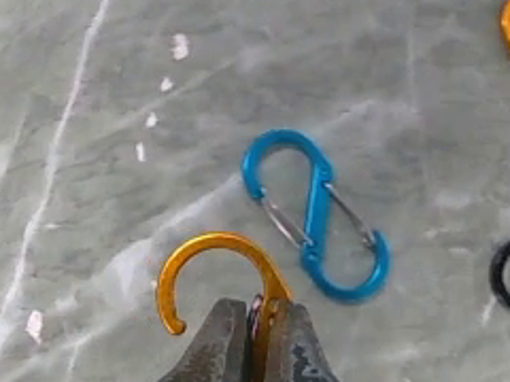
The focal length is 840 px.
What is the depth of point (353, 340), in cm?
22.9
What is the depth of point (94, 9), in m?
0.221
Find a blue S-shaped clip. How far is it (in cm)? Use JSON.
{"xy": [311, 240], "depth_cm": 22.3}
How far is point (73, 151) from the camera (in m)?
0.218
